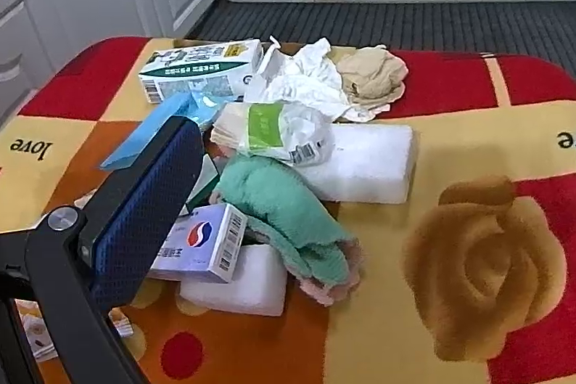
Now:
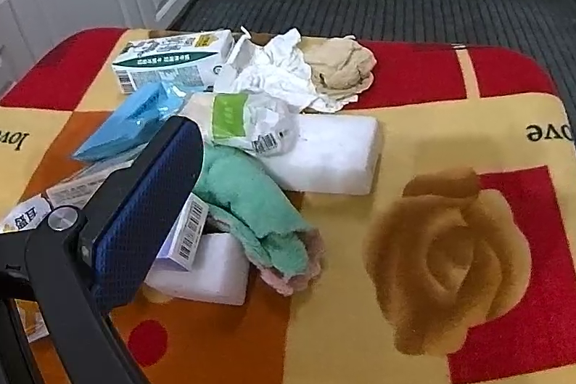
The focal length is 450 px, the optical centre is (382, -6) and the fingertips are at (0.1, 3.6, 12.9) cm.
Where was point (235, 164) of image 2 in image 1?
[272, 175]
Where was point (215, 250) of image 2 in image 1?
[254, 261]
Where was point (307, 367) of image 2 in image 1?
[348, 376]
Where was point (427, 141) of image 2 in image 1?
[461, 149]
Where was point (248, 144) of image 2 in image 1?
[285, 154]
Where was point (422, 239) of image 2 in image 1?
[460, 247]
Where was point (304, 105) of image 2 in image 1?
[337, 115]
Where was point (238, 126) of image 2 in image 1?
[275, 136]
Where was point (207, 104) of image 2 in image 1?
[241, 115]
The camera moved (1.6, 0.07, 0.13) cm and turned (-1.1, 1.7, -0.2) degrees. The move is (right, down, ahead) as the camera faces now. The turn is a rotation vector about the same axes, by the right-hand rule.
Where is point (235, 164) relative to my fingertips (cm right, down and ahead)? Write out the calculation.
In image 1: (272, 175)
Lens distortion: too large to triangulate
Depth by eye ≈ 25.9 cm
Right of the camera ≈ -9.3 cm
Down from the camera ≈ 10.7 cm
From the fingertips = (right, down, depth) − fingertips = (-9.3, 10.7, 25.9) − (0.1, 3.6, 12.9) = (-9.4, 7.1, 13.0) cm
Between the fingers? no
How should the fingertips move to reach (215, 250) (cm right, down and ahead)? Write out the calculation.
In image 1: (254, 261)
Lens distortion: too large to triangulate
Depth by eye ≈ 21.3 cm
Right of the camera ≈ -9.5 cm
Down from the camera ≈ 14.5 cm
From the fingertips = (right, down, depth) − fingertips = (-9.5, 14.5, 21.3) − (0.1, 3.6, 12.9) = (-9.6, 10.9, 8.4) cm
Between the fingers? no
